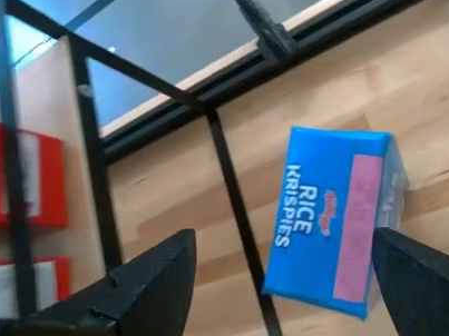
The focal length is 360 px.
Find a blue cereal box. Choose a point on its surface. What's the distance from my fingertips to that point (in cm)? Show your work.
Where the fingertips would meet: pixel (289, 241), depth ≈ 10.9 cm
Blue cereal box: pixel (344, 184), depth ≈ 13.7 cm
Forward = object depth − fingertip depth = 13.7 − 10.9 = 2.8 cm
Right of the fingertips ≈ 2.4 cm
Down from the fingertips ≈ -1.7 cm
Total distance = √(forward² + right² + down²) = √(2.8² + 2.4² + (-1.7)²) = 4.1 cm
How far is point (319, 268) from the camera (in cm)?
13.8
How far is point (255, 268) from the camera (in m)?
0.28
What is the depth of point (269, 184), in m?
0.29
